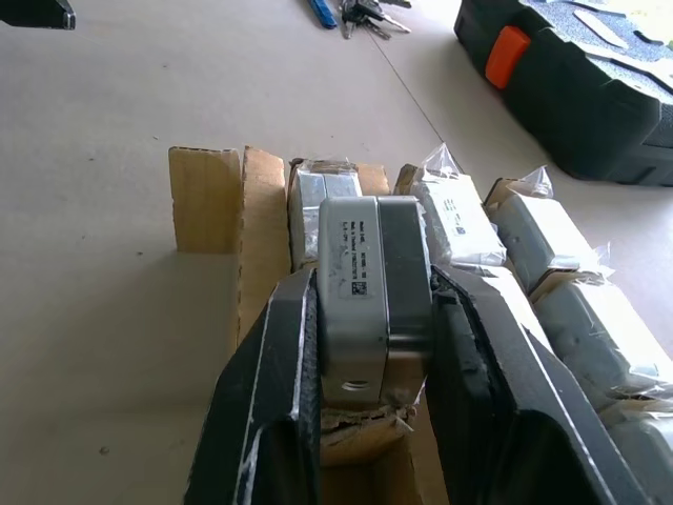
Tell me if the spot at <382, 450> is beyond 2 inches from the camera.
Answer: yes
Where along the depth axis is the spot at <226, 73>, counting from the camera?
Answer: 10.8 inches from the camera.
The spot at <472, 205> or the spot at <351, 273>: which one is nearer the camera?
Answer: the spot at <351, 273>
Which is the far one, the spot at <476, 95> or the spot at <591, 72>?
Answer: The more distant is the spot at <476, 95>.
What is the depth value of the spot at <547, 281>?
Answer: 5.7 inches from the camera.
